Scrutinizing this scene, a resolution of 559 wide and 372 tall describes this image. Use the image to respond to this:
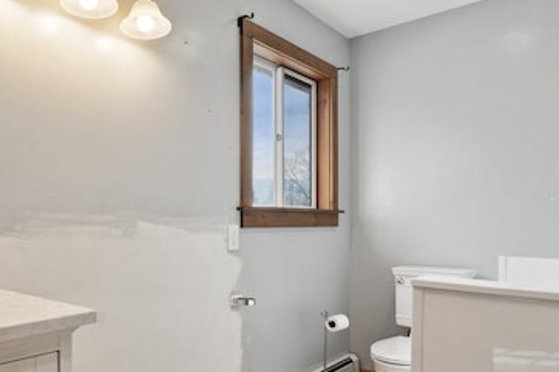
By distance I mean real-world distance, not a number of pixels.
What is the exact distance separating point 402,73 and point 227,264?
187 cm

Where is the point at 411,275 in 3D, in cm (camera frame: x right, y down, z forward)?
(78, 56, 288)

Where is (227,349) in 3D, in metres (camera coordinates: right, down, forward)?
(-0.26, 0.80, 2.10)

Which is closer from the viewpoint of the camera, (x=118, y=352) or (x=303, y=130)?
(x=118, y=352)

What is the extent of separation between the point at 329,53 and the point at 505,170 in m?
1.28

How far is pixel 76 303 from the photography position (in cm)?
142

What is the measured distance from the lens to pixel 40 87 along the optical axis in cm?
138

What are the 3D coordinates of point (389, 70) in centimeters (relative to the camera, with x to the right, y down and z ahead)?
(71, -77, 327)

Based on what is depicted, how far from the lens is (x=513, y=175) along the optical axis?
2.84 metres

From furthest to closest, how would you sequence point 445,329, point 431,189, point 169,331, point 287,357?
1. point 431,189
2. point 287,357
3. point 169,331
4. point 445,329

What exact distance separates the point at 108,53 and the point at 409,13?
213cm

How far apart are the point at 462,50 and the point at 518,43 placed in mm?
280

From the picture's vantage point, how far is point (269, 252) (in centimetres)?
245

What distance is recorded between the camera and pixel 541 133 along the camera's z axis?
9.16 ft

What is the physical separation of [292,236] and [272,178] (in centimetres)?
37

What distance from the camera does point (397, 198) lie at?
317cm

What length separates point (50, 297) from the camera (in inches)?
53.2

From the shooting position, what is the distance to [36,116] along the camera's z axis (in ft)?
4.48

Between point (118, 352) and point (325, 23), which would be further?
point (325, 23)

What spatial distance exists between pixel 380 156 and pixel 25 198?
2.44m

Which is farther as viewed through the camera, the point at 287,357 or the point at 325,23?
the point at 325,23

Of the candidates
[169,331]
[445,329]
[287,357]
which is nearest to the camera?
[445,329]

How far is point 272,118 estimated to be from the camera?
277 centimetres
